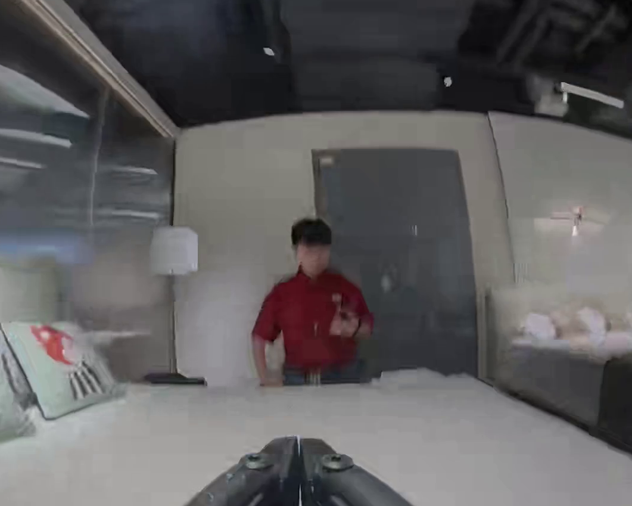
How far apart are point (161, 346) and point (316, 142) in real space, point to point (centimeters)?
~235.5 centimeters.
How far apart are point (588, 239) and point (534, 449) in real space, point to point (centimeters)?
~346.2 centimeters.
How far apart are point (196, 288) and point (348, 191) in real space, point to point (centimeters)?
~165.8 centimeters.
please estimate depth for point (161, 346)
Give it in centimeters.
~256.7 centimeters.
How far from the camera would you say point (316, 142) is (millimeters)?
~3224 millimeters.
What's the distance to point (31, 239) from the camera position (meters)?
~1.315 meters.
